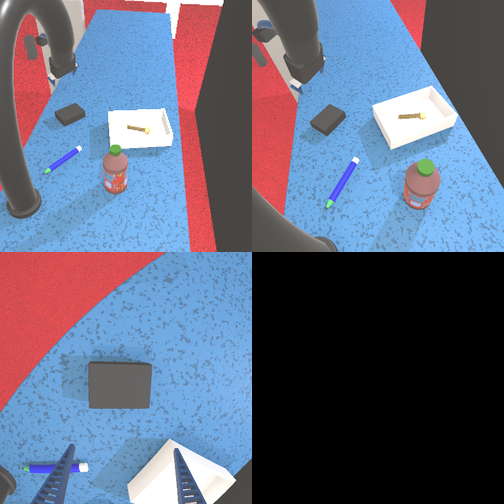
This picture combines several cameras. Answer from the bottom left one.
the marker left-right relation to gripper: Left
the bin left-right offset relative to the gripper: 7.7 centimeters right
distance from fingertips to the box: 14.4 centimeters
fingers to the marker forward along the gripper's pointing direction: 5.7 centimeters
